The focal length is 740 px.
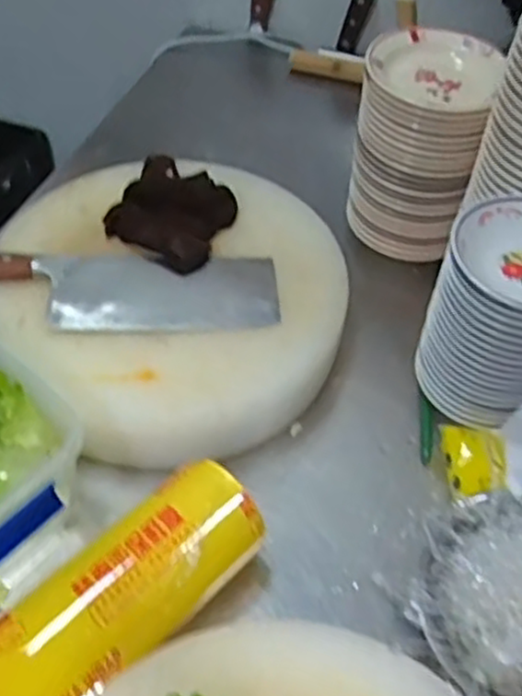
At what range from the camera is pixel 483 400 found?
669 mm

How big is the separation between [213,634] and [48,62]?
1.16m

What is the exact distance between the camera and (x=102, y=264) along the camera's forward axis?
73.5 centimetres

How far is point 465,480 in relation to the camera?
2.142 feet

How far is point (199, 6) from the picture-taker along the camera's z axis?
45.34 inches

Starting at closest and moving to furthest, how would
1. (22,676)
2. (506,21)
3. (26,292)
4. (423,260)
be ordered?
1. (22,676)
2. (26,292)
3. (423,260)
4. (506,21)

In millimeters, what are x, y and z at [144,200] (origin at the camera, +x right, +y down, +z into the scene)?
(-118, -149, 741)

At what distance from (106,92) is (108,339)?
865 millimetres

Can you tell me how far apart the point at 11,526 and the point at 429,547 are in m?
0.32

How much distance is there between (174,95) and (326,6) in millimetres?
277

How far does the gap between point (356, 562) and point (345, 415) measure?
0.16m

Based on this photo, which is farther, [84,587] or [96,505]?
[96,505]

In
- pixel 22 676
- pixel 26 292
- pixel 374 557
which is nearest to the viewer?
pixel 22 676

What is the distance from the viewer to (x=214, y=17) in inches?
45.69

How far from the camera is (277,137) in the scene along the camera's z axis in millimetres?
1189

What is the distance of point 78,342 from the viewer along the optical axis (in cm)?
67.5

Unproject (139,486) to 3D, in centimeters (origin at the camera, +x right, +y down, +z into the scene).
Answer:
(-11.2, 12.7, 69.2)

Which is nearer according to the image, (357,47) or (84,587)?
(84,587)

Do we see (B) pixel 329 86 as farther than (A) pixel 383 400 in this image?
Yes

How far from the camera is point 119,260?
2.456 ft

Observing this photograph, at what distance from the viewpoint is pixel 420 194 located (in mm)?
774

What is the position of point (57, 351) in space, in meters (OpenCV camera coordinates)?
(-0.181, 0.002, 0.664)

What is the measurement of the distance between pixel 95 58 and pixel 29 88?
172mm
